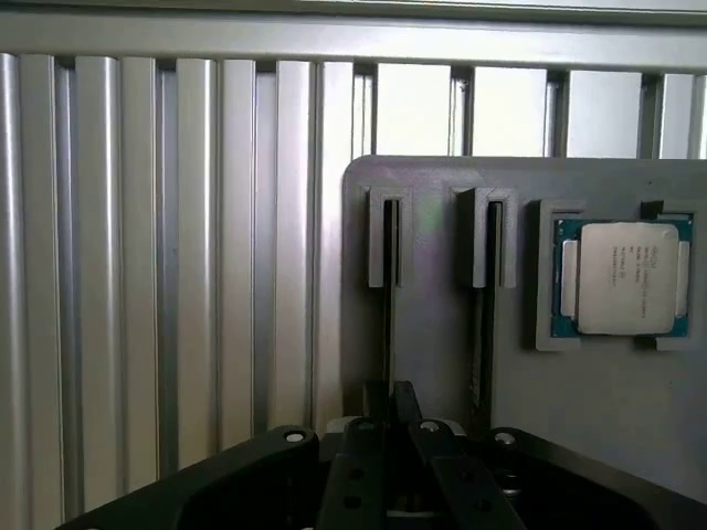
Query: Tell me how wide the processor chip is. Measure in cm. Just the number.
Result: 3.8
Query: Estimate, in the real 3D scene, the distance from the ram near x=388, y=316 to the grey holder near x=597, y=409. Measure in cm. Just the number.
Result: 9.6
